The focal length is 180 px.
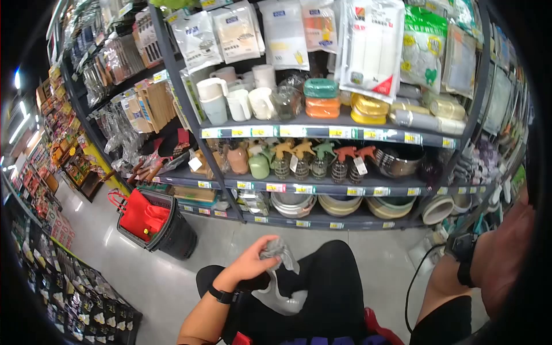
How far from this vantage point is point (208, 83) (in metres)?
0.56

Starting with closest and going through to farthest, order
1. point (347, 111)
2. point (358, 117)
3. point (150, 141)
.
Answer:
point (358, 117)
point (347, 111)
point (150, 141)

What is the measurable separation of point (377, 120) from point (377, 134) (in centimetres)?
5.1

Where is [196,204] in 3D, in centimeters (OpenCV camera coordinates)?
(-59.2, 30.8, 129.3)

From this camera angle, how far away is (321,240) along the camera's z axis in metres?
1.03

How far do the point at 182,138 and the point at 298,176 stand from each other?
0.90 m

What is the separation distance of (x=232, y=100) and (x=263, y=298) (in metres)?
1.24

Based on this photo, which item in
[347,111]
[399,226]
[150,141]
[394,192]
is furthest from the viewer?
[150,141]

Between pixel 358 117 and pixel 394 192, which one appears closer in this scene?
pixel 358 117

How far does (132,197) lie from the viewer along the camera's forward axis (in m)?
0.95

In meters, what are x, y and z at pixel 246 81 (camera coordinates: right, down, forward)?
(-0.112, -0.380, 0.734)

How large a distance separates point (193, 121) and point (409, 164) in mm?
1001

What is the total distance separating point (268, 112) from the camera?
60.5cm

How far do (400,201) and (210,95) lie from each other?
3.703ft

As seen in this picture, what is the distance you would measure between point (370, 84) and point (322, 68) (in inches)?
12.81

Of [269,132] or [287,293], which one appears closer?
[269,132]

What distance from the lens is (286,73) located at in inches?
29.26

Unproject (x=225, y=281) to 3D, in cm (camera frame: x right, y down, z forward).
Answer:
(-11.1, 28.2, 35.2)

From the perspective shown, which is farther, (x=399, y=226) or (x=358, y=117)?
(x=399, y=226)

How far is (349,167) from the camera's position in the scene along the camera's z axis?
0.75m

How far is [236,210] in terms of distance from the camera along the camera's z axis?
1163mm

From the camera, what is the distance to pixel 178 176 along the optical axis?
1055mm

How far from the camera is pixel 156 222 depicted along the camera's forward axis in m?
0.96
